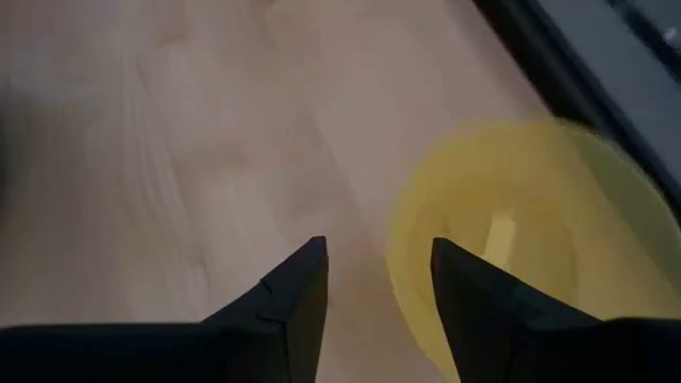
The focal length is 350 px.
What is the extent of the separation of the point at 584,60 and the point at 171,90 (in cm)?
24.3

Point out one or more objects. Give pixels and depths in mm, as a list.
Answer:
- small yellow bowl [511,245]: 180 mm

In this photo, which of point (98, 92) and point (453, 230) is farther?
point (98, 92)

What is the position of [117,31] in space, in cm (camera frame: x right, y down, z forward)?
(-14.8, -10.6, 22.3)

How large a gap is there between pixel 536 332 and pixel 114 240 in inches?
8.08

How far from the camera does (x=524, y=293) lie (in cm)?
6.8

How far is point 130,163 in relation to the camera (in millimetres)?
199

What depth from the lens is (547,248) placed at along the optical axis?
0.174 metres

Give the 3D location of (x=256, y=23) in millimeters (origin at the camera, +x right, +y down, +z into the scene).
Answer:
(-56, -110, 222)

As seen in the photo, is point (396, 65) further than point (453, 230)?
Yes

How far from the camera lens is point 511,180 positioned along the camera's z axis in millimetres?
185

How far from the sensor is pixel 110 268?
0.183m

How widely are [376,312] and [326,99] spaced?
124 mm

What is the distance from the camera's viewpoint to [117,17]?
8.88 inches

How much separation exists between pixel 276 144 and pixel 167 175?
64mm

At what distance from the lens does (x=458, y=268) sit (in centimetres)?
8.1

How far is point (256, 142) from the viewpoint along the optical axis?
201mm
